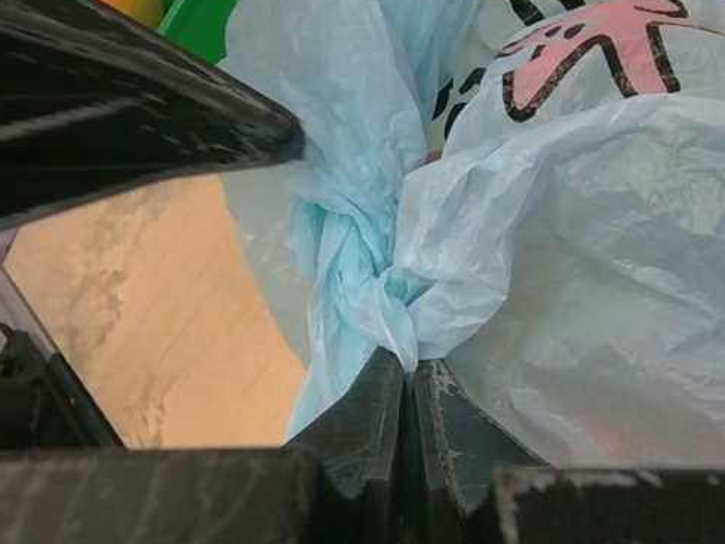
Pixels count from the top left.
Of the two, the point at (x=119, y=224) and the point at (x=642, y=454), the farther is the point at (x=119, y=224).
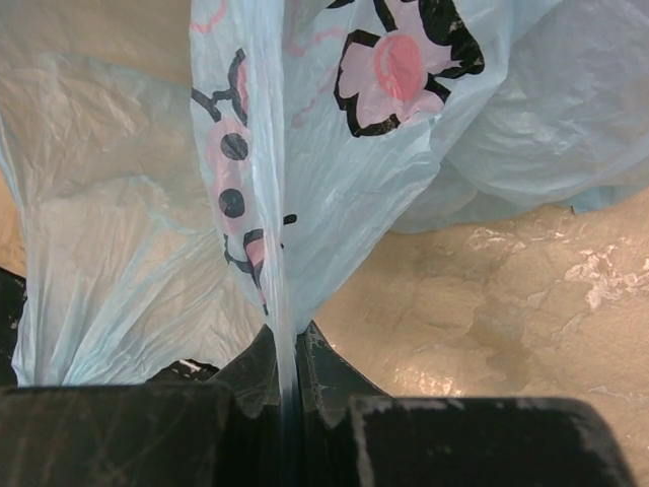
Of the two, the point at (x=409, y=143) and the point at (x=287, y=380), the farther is the point at (x=409, y=143).
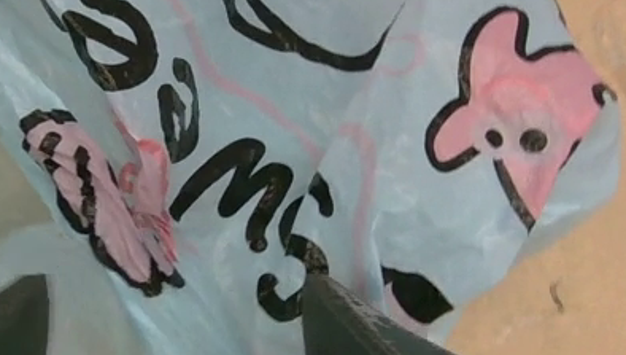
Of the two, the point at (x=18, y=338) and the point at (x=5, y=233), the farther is the point at (x=5, y=233).
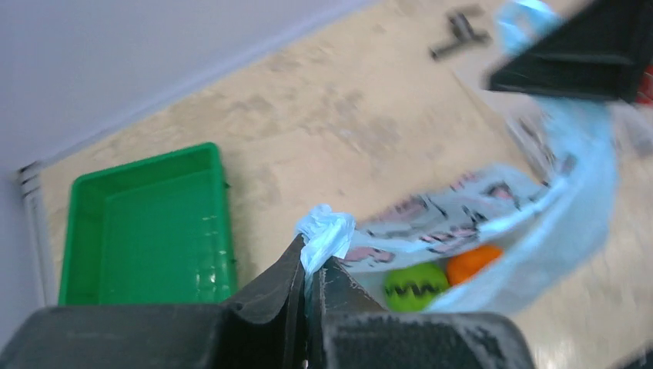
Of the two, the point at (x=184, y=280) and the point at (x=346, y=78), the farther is the point at (x=346, y=78).
